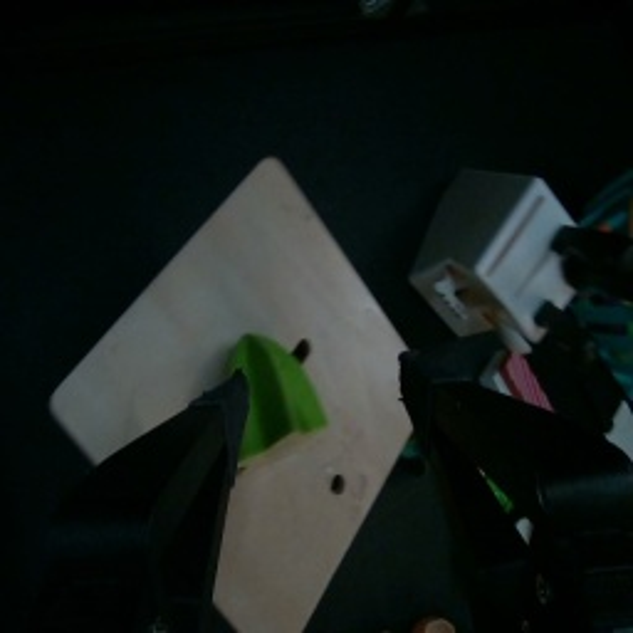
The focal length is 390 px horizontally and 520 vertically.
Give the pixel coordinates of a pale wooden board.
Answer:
(176,359)

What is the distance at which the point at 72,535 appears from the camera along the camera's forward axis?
69 mm

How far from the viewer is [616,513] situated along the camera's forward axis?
72mm

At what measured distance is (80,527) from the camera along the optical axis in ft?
0.23

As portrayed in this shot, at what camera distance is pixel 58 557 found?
0.07 m

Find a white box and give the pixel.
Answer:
(493, 250)

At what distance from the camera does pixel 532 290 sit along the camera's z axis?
9.54 inches

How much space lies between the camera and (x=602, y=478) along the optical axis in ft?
0.24

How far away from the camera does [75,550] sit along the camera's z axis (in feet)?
0.22

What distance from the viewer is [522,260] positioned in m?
0.24
